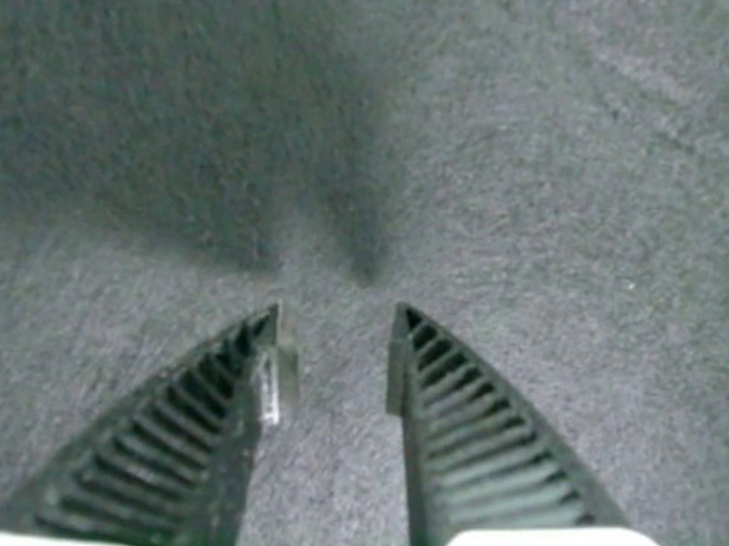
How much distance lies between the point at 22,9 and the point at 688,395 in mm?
137

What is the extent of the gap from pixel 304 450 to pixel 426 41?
76mm

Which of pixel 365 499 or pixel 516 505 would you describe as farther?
pixel 365 499

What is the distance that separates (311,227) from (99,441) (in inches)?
2.09

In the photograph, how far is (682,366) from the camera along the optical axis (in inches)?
5.65

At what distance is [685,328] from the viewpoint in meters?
0.14

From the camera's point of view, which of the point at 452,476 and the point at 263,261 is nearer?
the point at 452,476

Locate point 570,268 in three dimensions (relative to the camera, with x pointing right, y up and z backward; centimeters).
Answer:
(3.7, 0.1, -13.7)

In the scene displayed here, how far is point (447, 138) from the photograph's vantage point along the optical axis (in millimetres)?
130

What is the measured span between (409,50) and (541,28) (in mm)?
23

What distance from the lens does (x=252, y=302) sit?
13.2 centimetres

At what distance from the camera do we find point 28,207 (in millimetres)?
124

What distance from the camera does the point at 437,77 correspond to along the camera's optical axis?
0.13 metres

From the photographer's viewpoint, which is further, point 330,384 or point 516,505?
point 330,384

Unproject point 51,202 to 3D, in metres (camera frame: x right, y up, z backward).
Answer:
(-0.053, 0.012, -0.125)

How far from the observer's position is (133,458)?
9.2cm

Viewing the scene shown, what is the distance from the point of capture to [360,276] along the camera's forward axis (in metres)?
0.13

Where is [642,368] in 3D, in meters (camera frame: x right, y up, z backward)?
(0.052, -0.018, -0.143)

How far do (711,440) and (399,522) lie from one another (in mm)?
61

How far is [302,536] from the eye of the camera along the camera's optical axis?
14.3 cm

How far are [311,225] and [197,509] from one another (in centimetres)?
5.6
